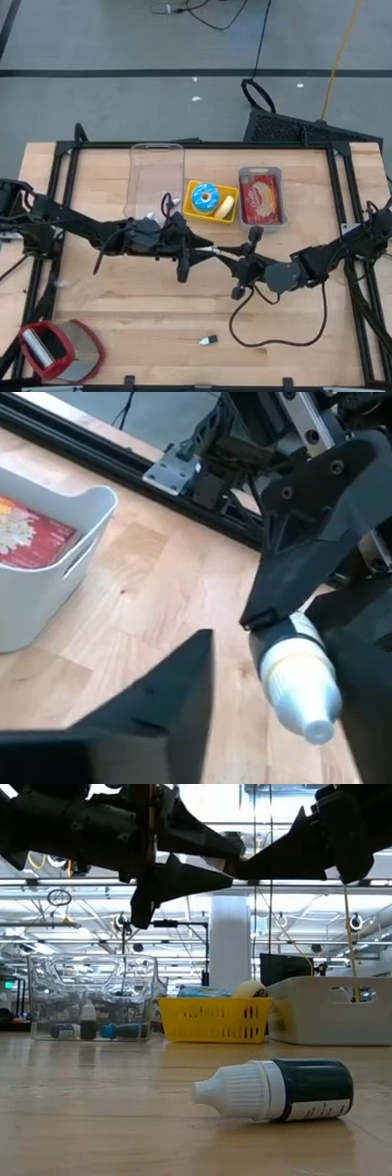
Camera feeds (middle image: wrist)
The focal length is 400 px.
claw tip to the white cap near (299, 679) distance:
2.5 centimeters
